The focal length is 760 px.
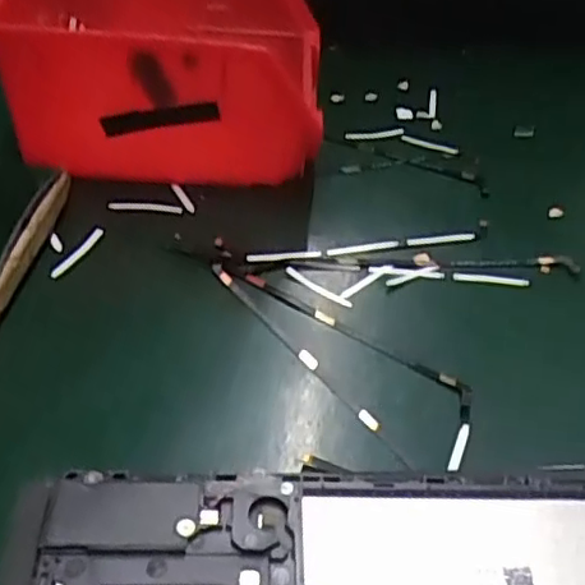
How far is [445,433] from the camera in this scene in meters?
0.259

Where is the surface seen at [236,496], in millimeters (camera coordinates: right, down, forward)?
(-15, 55, 205)

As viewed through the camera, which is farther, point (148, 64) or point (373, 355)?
point (148, 64)

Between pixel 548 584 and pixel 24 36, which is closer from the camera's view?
pixel 548 584

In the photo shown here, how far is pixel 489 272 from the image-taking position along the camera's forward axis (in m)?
0.322

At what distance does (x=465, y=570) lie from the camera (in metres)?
0.198

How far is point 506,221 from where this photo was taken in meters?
0.366

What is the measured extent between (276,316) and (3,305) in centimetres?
10.1

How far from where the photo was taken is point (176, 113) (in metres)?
0.335

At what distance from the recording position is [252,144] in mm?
343

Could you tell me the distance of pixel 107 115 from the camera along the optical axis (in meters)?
0.338

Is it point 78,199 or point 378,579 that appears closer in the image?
point 378,579

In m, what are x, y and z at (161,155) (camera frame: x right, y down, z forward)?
(-0.059, -0.062, 0.351)

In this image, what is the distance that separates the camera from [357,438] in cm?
25.8

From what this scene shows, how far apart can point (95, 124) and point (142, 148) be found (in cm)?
2.2

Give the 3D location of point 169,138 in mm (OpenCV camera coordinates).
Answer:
(-54, -68, 344)

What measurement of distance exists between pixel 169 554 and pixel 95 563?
1.8 centimetres

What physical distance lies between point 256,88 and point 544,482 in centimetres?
19.7

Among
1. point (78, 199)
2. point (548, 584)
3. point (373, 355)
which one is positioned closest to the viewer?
point (548, 584)

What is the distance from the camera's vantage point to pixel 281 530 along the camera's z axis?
0.656ft

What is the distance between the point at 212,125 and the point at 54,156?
0.073 meters

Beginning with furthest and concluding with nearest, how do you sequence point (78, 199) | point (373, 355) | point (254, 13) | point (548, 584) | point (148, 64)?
point (254, 13) > point (78, 199) > point (148, 64) > point (373, 355) > point (548, 584)

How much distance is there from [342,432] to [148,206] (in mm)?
148
